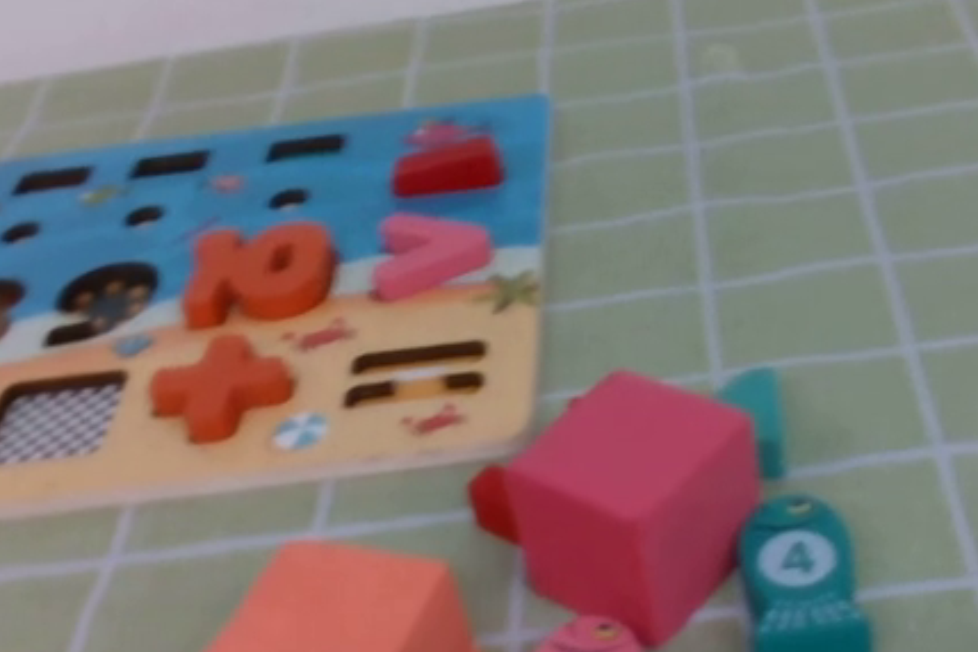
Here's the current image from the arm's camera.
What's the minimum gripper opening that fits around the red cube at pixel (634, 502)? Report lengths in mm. 60 millimetres.
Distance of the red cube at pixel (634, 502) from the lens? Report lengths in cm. 26.3 centimetres.
